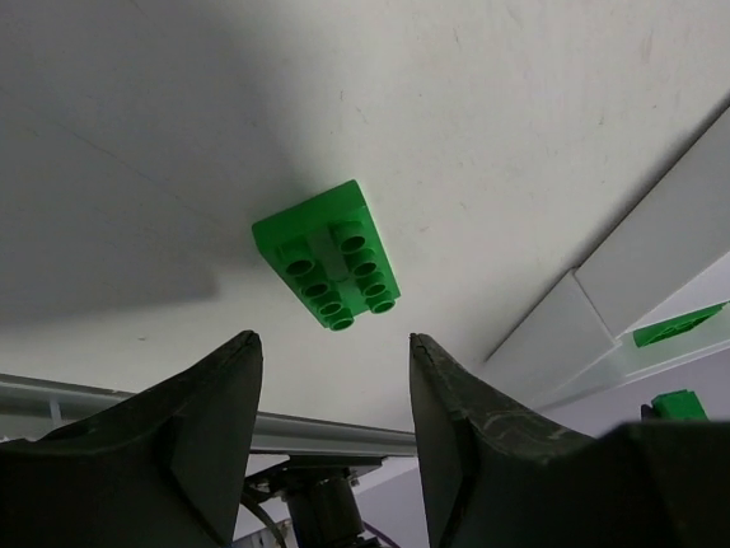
distance from camera to the spot at pixel (132, 56): 8.7 cm
the spot at pixel (621, 329)-to-spot at pixel (558, 415) depth gap: 42.3 cm
line length the spot at pixel (388, 486) to the spot at pixel (276, 441): 46.5 cm
the spot at pixel (382, 163) depth estimate: 13.4 cm
sensor-to-spot at pixel (214, 123) distance: 10.5 cm
the spot at pixel (214, 123)–the spot at pixel (558, 415) distance: 65.4 cm
